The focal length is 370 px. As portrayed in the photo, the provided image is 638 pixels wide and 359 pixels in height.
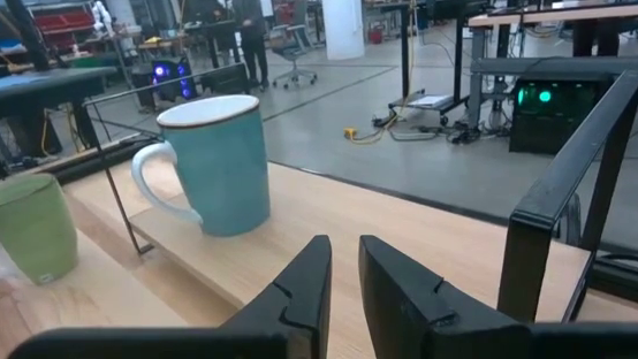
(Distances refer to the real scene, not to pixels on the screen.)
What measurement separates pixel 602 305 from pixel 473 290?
11.8cm

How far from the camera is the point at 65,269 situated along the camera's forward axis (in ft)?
1.304

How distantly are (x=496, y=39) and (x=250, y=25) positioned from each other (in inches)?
109.95

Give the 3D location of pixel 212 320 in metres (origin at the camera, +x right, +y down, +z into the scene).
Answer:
(-0.091, 0.121, 0.317)

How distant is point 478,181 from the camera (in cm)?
219.9

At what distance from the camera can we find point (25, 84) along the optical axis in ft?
2.929

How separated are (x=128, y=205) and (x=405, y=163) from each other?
2.165 meters

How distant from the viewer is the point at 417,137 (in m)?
2.898

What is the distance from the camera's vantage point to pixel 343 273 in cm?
28.7

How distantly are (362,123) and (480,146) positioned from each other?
1.044m

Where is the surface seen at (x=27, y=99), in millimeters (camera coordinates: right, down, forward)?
(-717, -197, 891)

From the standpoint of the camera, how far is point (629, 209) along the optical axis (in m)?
1.780

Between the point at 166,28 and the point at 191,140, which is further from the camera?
the point at 166,28

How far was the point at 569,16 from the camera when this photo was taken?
214.3cm

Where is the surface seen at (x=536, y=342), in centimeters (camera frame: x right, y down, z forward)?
(2.1, 1.6, 3.7)

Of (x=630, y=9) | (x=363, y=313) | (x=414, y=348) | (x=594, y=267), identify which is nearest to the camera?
(x=414, y=348)

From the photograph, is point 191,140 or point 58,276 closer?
point 191,140

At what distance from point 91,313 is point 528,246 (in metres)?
0.373

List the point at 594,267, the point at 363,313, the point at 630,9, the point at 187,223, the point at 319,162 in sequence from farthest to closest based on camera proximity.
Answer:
the point at 319,162
the point at 630,9
the point at 187,223
the point at 594,267
the point at 363,313

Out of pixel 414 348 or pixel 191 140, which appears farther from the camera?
pixel 191 140

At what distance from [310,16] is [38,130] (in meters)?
3.332

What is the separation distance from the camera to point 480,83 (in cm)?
272.0

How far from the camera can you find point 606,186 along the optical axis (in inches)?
10.34
